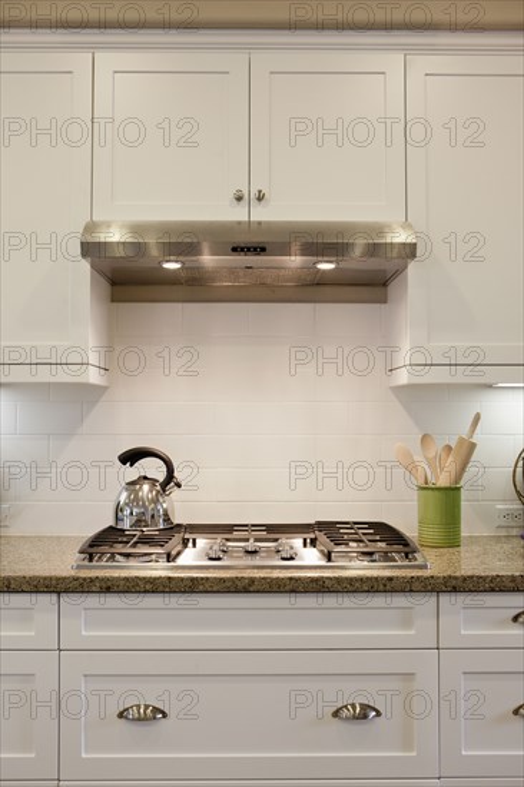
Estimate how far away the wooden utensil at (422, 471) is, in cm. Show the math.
Edges: (417, 459), (424, 487)
True size across the line of sight: about 9.3 cm
Apparent size = sqrt((424 - 417)^2 + (487 - 459)^2) = 29 px
Focal length: about 680 px
Distance = focal length * true size / apparent size = 680 * 9.3 / 29 = 218.1 cm
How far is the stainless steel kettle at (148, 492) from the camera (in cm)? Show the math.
Edges: (147, 447), (147, 529)
True size across the line of sight: about 25.9 cm
Apparent size = 529 - 447 = 82 px
Distance = focal length * true size / apparent size = 680 * 25.9 / 82 = 214.8 cm
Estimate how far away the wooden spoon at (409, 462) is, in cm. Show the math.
Edges: (396, 445), (427, 484)
True size across the line of sight: about 16.5 cm
Apparent size = sqrt((427 - 396)^2 + (484 - 445)^2) = 50 px
Distance = focal length * true size / apparent size = 680 * 16.5 / 50 = 224.4 cm
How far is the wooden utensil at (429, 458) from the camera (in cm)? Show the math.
Edges: (426, 433), (436, 482)
True size across the line of sight: about 16.6 cm
Apparent size = sqrt((436 - 426)^2 + (482 - 433)^2) = 50 px
Distance = focal length * true size / apparent size = 680 * 16.6 / 50 = 225.8 cm
